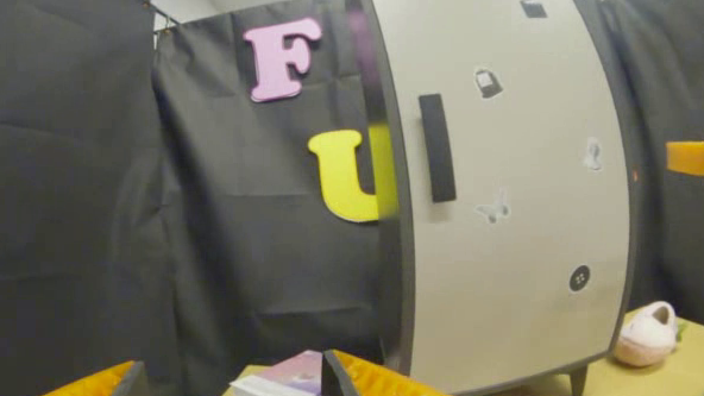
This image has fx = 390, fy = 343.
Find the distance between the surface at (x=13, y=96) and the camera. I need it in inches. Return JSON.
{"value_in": 23.5}
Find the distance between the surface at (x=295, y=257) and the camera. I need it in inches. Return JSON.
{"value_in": 45.7}
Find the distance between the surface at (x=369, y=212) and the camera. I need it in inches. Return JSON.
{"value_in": 47.4}
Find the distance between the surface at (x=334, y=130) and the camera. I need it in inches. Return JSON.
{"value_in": 49.9}
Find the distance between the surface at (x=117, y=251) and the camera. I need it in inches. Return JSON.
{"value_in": 36.5}
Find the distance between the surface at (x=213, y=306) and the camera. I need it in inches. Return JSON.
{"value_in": 44.5}
